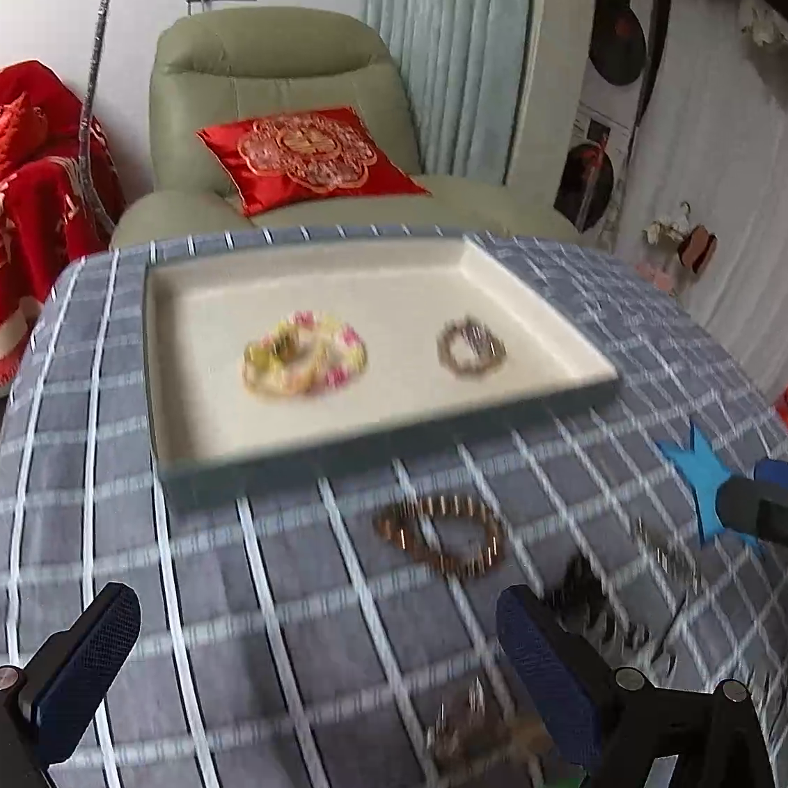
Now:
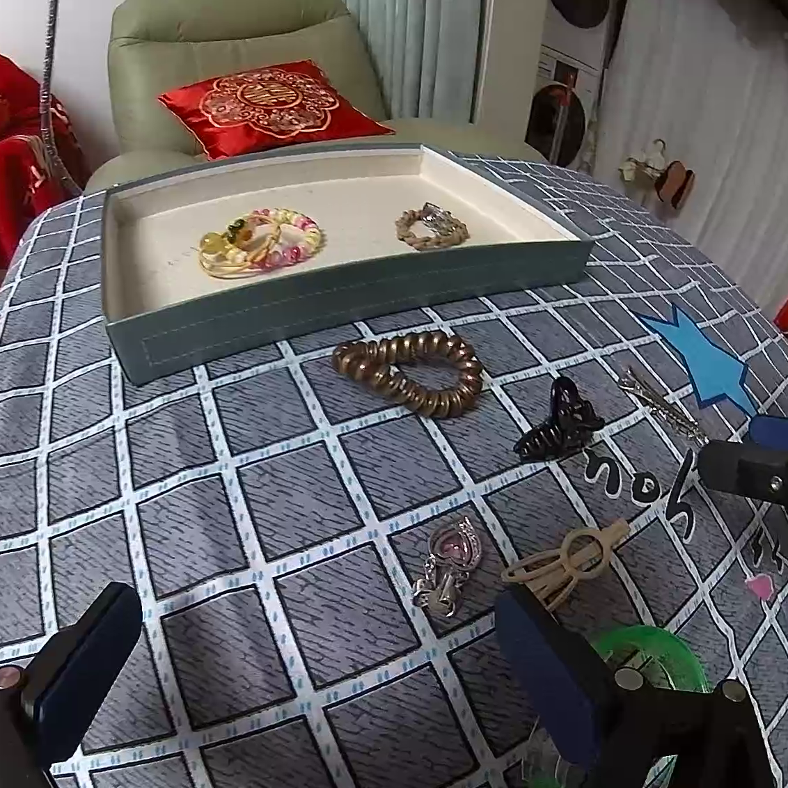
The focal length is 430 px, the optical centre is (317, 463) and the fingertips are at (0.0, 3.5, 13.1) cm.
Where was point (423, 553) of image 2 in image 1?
[436, 709]
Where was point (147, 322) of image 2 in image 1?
[199, 475]
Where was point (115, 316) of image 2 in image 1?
[162, 447]
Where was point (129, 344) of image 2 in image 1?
[178, 487]
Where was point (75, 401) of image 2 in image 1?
[118, 521]
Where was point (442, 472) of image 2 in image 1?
[459, 632]
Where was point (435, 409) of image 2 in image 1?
[461, 569]
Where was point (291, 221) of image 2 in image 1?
[334, 333]
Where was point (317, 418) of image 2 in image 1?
[353, 571]
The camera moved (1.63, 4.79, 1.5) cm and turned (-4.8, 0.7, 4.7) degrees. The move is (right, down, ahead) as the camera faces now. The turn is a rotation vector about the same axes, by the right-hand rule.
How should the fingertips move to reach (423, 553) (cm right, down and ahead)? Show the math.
Match in image 1: (436, 709)
Lens distortion: too large to triangulate
Depth: about 13.4 cm
Right of the camera = (x - centre x) * depth / focal length = (423 - 317) * 13.4 / 430 = 3.3 cm
Down from the camera = (y - centre y) * depth / focal length = (553 - 463) * 13.4 / 430 = 2.8 cm
From the fingertips = (right, down, depth) - fingertips = (3.3, 2.8, 13.4) - (0.0, 3.5, 13.1) = (3.3, -0.7, 0.3) cm
Is that point where the fingertips would close? maybe
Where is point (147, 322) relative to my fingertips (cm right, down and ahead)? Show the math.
Match in image 1: (199, 475)
Lens distortion: too large to triangulate
Depth: about 15.3 cm
Right of the camera: about -6.7 cm
Down from the camera: about -5.5 cm
From the fingertips = (right, down, depth) - fingertips = (-6.7, -5.5, 15.3) - (0.0, 3.5, 13.1) = (-6.7, -9.0, 2.2) cm
Is that point where the fingertips would close? no
